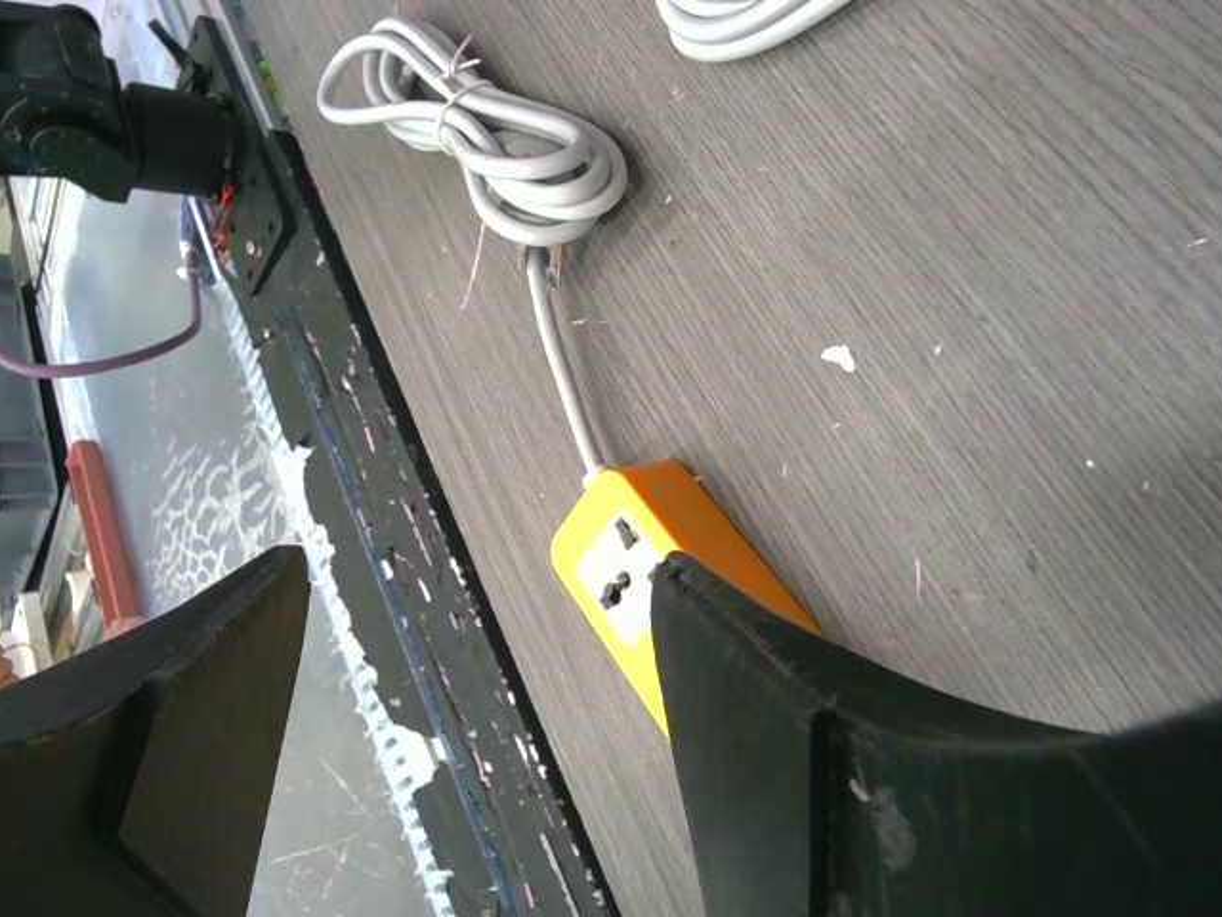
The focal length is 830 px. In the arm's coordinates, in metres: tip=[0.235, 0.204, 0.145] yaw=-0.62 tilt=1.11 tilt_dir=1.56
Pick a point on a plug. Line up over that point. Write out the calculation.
Plug: at (644, 516)
Spot straight below the gripper: (835, 514)
Error right in the image ≈ -0.048 m
Error up in the image ≈ -0.002 m
Image right, in the arm's axes = (cos(yaw), sin(yaw)) = (cos(-0.62), sin(-0.62)) = (0.814, -0.581)
Image up, in the arm's axes = (-sin(yaw), cos(yaw)) = (0.581, 0.814)
Move = error right · image right + error up · image up = -0.048 · (0.814, -0.581) + (-0.002) · (0.581, 0.814) = (-0.040, 0.026) m
Goal = tip + move = (0.235, 0.204) + (-0.040, 0.026) = (0.195, 0.230) m
Length of the move = √((-0.040)² + 0.026²) = 0.048 m
Already lined up (within 0.02 m)? 0.048 ≥ 0.02, so no
